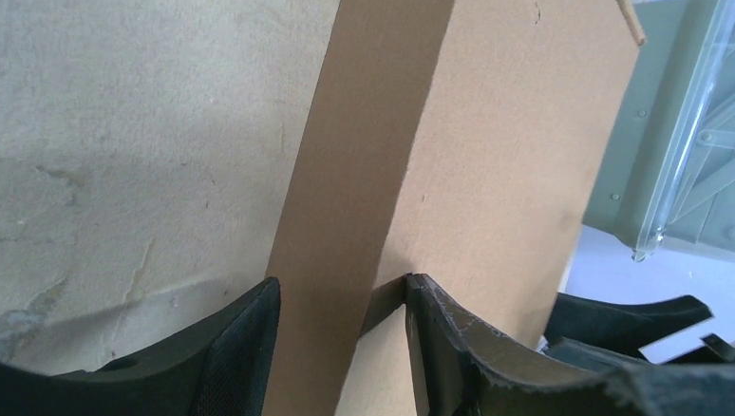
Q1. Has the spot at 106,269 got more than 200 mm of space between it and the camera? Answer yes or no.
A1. no

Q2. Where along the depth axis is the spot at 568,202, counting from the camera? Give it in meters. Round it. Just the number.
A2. 0.23

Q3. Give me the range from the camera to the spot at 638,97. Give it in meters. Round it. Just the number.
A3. 0.33

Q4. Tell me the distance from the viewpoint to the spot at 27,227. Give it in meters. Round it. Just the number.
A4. 0.11

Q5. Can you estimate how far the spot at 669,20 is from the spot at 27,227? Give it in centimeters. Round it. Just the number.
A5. 42

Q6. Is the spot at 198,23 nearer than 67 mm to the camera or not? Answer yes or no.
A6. no

